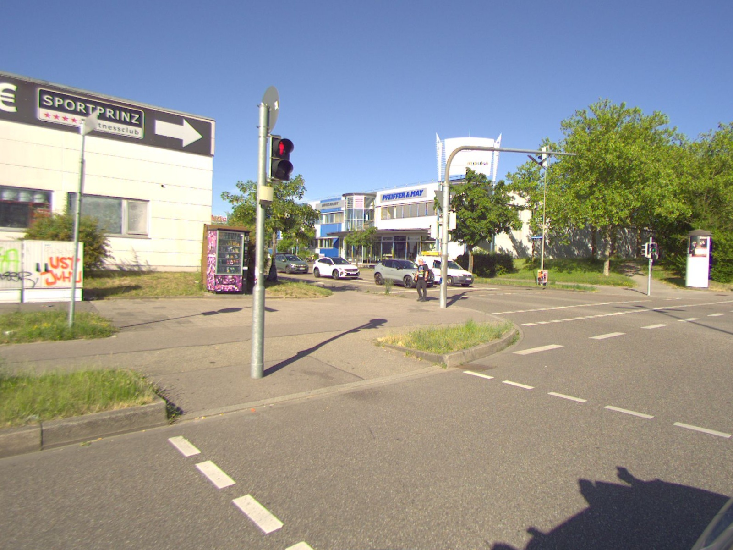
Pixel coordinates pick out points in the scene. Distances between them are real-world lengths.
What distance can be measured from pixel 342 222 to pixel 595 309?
188ft

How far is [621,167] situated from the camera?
3873 cm

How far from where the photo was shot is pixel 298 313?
1180 cm

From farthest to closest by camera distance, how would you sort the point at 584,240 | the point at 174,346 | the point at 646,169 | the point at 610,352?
the point at 584,240 → the point at 646,169 → the point at 610,352 → the point at 174,346

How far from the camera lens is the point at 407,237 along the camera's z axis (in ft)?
190

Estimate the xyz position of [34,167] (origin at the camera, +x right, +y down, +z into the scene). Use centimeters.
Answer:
(-1079, -334, 1515)

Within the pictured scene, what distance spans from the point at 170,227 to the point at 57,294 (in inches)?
272

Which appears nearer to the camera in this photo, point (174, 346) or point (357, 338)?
point (174, 346)

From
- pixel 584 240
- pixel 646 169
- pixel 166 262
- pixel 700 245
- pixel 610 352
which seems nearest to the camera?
pixel 610 352

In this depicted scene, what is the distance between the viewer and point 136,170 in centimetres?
1696

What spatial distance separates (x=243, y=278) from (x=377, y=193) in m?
51.0

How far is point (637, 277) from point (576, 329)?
1257 inches

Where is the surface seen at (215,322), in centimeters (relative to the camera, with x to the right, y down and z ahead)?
(-320, 97, 980)

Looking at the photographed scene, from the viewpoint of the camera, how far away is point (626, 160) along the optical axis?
3614 centimetres

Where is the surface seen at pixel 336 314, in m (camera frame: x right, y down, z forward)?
(-0.78, 1.00, 12.03)

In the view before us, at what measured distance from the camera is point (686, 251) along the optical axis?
129 ft

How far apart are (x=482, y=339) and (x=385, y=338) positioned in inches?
71.0

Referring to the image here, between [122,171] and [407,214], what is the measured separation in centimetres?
4546

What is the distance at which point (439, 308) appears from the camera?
1518cm

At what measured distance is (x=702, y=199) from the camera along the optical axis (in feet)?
121

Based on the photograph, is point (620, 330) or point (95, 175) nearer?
point (620, 330)

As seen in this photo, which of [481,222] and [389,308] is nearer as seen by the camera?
[389,308]

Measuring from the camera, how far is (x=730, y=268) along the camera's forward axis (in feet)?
118
